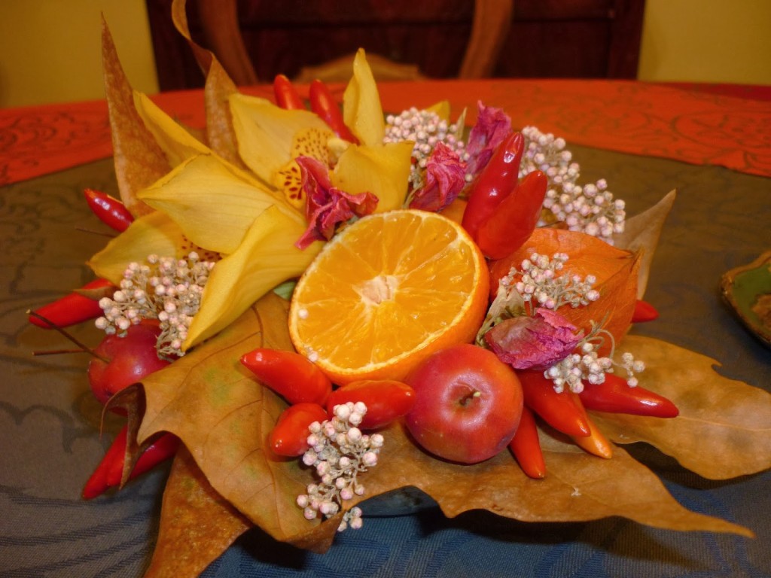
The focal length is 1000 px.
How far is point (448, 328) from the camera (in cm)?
33.1
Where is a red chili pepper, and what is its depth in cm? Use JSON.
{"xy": [493, 183], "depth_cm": 34.6}
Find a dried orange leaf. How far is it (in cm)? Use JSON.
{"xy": [128, 132], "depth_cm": 37.4}
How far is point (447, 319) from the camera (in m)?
0.335
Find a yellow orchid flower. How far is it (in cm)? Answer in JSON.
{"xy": [253, 197], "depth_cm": 35.1}
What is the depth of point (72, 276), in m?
0.472
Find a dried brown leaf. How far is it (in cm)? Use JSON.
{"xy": [458, 488], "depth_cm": 30.8}
